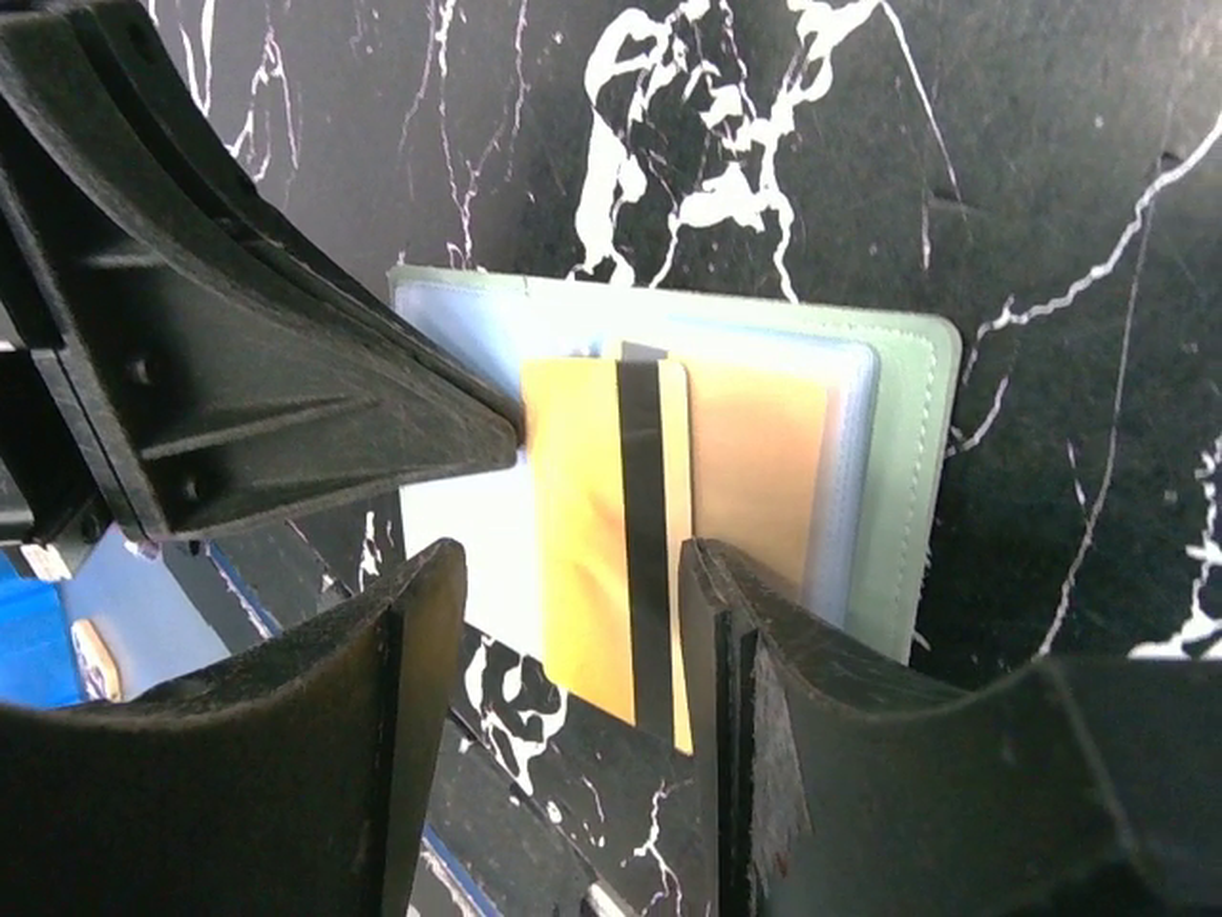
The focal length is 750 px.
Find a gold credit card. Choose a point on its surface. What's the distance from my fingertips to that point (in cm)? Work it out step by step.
Where the fingertips would meet: pixel (571, 550), depth ≈ 14.9 cm
Gold credit card: pixel (608, 434), depth ≈ 16.3 cm
Forward = object depth − fingertip depth = 16.3 − 14.9 = 1.4 cm
Right of the fingertips ≈ 0.7 cm
Down from the fingertips ≈ -2.3 cm
Distance = √(forward² + right² + down²) = √(1.4² + 0.7² + (-2.3)²) = 2.8 cm
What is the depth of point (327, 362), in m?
0.159
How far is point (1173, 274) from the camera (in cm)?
10.1
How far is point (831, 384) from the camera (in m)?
0.128
